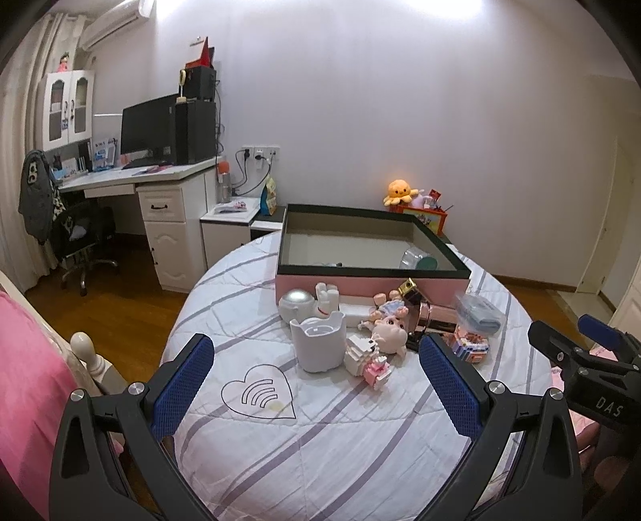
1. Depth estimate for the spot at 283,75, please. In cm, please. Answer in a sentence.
Looking through the camera, the spot at 283,75 is about 115.5 cm away.
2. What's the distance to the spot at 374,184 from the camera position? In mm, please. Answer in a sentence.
The spot at 374,184 sits 1480 mm from the camera.
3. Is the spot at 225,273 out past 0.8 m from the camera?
no
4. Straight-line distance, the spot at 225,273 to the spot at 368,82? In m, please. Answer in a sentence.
The estimated distance from the spot at 368,82 to the spot at 225,273 is 1.422 m.
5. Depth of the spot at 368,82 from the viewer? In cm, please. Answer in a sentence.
The spot at 368,82 sits 115.1 cm from the camera.
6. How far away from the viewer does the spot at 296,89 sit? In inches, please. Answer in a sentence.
Looking through the camera, the spot at 296,89 is about 47.3 in away.
